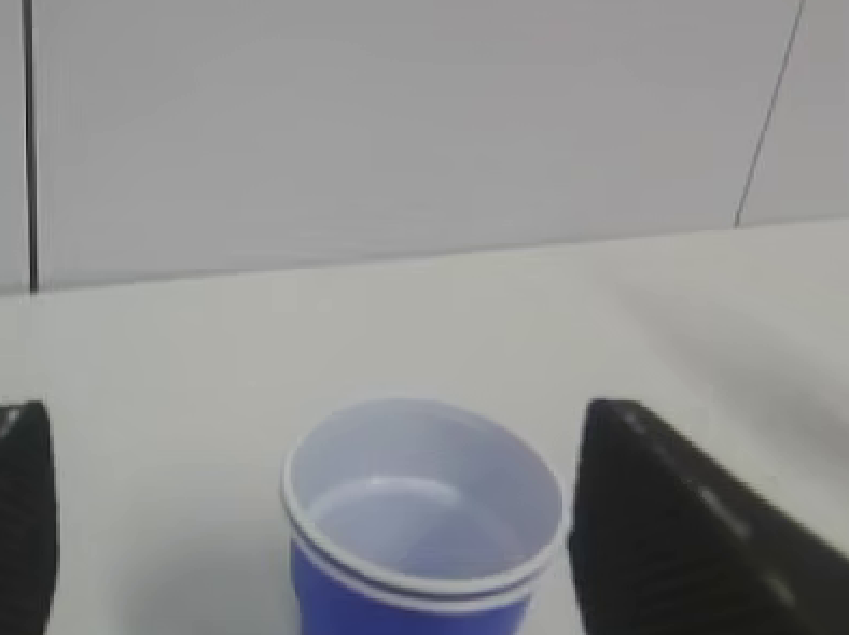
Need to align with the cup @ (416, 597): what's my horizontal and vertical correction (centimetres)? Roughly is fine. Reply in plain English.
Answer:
Go 2 centimeters right and 10 centimeters down.
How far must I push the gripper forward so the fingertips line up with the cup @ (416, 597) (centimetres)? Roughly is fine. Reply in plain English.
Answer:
9 centimeters along the approach axis.
